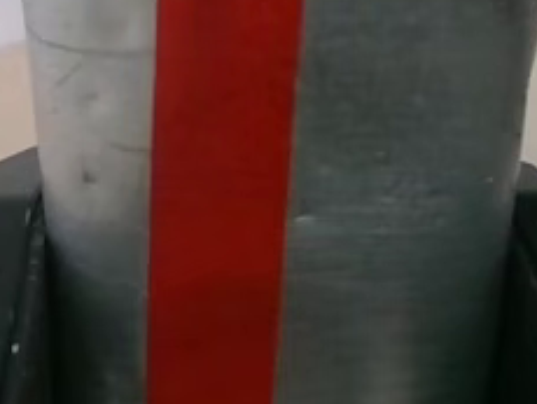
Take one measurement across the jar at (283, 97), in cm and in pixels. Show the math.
True span: about 3.6 cm
Endpoints: (35, 115), (526, 80)
Span in the image = sqrt((526 - 35)^2 + (115 - 80)^2) = 492 px
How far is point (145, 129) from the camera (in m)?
0.064
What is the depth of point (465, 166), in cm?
6.5
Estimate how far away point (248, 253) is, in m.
0.063
